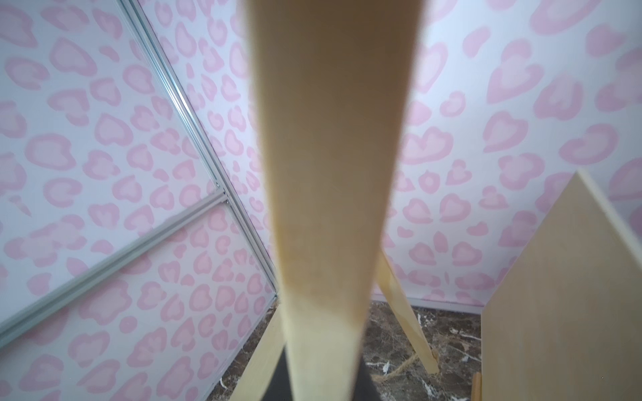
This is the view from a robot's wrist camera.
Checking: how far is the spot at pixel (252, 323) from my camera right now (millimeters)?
801

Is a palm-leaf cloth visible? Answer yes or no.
No

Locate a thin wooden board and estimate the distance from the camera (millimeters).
(562, 295), 249 millimeters

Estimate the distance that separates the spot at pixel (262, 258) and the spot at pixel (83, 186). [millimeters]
515

